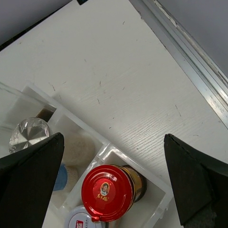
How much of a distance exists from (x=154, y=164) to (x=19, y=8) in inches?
21.70

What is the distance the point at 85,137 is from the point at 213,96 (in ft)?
0.888

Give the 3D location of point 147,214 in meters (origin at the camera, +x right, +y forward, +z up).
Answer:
(0.060, 0.322, -0.178)

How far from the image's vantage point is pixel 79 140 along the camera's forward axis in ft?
1.223

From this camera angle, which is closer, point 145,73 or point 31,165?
point 31,165

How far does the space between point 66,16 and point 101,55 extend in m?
0.184

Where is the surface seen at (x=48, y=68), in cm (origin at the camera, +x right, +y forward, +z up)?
(-17.2, 49.8, 12.1)

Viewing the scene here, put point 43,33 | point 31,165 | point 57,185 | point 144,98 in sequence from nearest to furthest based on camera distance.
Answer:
point 31,165, point 57,185, point 144,98, point 43,33

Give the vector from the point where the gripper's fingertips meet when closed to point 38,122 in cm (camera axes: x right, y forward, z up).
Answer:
(-10.6, 11.6, 0.7)

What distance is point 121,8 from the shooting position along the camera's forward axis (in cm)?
47.3

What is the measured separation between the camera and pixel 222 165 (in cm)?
8.1

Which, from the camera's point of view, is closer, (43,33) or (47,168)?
(47,168)

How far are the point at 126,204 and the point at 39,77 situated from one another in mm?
408

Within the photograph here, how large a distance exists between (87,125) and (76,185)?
10.5 cm

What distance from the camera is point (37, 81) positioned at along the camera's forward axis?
0.497 metres

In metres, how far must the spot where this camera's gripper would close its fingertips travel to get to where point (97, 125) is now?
0.258

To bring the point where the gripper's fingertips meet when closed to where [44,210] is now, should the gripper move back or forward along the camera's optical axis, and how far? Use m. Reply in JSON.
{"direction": "back", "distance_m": 0.035}

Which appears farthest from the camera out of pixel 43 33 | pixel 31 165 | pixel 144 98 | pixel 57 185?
pixel 43 33

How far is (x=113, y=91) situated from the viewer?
0.416 m

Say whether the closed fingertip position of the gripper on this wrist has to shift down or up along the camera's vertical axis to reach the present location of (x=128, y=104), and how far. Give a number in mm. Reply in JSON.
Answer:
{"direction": "up", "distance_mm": 38}

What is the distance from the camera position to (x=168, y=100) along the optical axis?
36.9 centimetres

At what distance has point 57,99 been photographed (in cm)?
45.9

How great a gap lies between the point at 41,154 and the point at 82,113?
31.8 cm

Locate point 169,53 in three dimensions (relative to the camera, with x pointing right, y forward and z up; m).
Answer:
(0.120, 0.397, 0.131)

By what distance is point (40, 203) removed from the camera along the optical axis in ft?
0.356

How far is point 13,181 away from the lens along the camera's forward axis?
0.082m

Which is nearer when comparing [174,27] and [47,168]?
[47,168]
